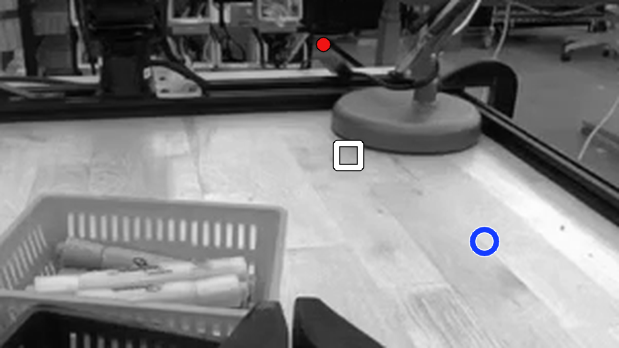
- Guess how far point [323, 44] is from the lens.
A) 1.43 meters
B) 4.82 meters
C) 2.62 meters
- C)
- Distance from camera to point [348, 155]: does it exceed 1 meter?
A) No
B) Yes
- A)
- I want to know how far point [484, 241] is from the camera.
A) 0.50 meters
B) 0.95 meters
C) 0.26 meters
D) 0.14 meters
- A)
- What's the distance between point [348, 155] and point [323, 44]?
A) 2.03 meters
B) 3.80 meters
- A)
